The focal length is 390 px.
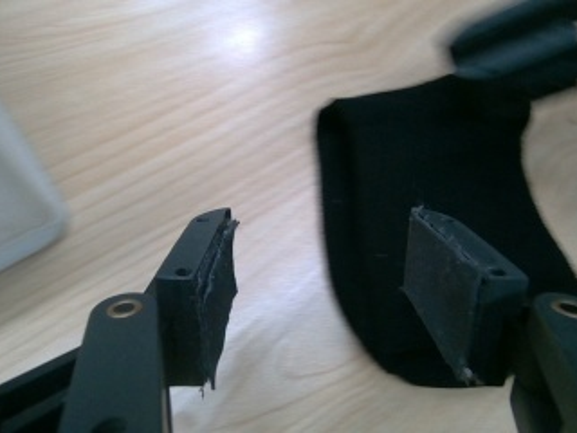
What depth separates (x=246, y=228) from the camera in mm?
164

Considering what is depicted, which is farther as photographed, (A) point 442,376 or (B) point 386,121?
(B) point 386,121

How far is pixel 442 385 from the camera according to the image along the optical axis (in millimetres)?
135

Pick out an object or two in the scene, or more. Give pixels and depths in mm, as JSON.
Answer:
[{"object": "cloth", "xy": [430, 154], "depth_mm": 188}]

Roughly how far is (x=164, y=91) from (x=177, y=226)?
82 millimetres

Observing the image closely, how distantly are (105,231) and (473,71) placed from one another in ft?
0.502

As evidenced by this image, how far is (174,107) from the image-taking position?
19.7cm

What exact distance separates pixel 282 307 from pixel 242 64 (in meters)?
0.140

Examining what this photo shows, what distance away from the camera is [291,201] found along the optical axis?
0.565 ft

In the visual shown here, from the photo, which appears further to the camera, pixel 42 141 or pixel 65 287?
pixel 42 141

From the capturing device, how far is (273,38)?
0.230 metres

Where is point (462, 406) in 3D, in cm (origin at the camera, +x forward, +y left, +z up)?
(13.3, -5.9, -6.5)

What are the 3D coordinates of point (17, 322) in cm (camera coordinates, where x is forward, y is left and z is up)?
(13.8, 9.8, -3.8)

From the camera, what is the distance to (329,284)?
0.503 feet

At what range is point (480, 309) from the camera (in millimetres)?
70

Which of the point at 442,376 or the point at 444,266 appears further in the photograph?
the point at 442,376

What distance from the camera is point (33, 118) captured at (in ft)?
0.617

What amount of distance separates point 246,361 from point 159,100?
0.450ft
